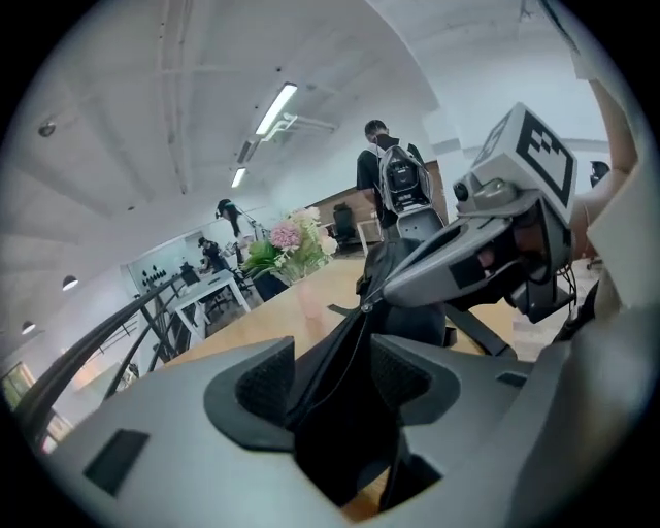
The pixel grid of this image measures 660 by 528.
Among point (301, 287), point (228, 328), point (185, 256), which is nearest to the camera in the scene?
point (301, 287)

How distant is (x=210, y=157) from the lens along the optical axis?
2858 millimetres

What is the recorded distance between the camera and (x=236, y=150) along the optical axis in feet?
10.15

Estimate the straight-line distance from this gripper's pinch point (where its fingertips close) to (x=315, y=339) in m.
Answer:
0.30

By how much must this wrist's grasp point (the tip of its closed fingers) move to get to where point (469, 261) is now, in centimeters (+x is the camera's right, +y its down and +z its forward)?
(7.8, -5.4, -3.2)

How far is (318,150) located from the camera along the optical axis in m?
3.20

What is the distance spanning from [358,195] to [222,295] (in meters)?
3.71

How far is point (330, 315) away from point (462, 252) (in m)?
0.41

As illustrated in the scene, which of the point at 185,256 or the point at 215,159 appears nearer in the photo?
the point at 215,159

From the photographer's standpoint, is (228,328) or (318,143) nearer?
(228,328)

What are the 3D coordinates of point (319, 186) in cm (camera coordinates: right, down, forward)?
(-28.8, -192.3, 369.8)

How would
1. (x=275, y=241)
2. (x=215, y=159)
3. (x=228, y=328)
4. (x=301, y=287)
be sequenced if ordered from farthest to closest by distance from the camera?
(x=215, y=159), (x=228, y=328), (x=301, y=287), (x=275, y=241)

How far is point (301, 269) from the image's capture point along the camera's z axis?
15.10 inches

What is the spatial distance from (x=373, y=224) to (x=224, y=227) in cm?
468.9

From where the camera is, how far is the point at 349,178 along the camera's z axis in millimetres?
3101

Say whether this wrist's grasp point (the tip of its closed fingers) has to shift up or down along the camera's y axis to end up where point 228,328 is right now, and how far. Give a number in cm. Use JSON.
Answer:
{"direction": "down", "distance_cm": 21.4}

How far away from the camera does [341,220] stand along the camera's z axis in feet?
11.73

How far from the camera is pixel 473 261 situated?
76 mm

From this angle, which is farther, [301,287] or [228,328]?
[228,328]

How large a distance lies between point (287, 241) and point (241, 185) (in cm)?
585.1

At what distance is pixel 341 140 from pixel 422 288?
12.087ft

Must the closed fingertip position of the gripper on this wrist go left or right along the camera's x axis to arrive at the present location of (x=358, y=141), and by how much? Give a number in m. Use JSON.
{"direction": "right", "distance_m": 0.534}

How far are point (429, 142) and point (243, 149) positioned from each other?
3.42 meters

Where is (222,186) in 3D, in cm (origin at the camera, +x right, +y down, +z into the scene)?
(-365.2, -256.7, 432.6)

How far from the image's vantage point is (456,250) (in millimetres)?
85

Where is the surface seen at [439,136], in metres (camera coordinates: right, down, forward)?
(1.554, -1.789, 1.577)

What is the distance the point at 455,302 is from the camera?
11.4 cm
